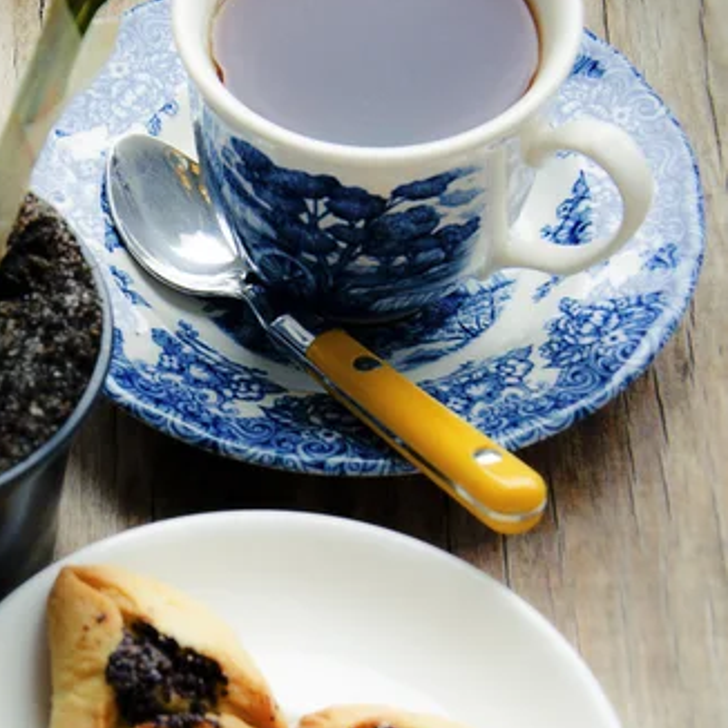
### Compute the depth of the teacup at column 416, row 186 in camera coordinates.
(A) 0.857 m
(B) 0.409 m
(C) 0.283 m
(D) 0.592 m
D

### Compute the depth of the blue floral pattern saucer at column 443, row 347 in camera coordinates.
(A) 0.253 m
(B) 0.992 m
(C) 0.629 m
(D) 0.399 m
C

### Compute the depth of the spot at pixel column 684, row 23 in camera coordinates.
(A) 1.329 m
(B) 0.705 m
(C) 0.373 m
B

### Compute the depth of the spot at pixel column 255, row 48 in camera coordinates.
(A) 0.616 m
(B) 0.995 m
A

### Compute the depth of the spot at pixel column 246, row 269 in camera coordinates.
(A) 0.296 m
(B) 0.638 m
B

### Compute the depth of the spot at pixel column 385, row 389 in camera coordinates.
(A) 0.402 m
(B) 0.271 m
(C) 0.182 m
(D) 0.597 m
D

